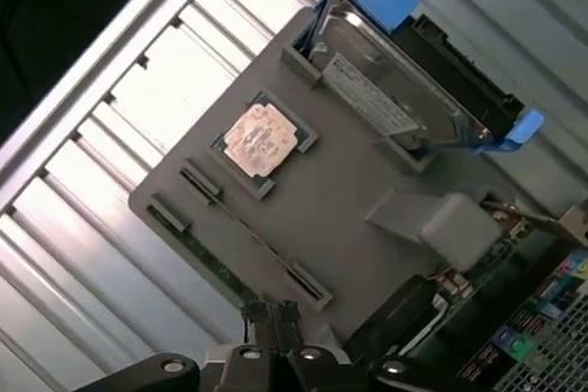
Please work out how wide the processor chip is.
2.0 inches.
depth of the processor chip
13.7 inches.
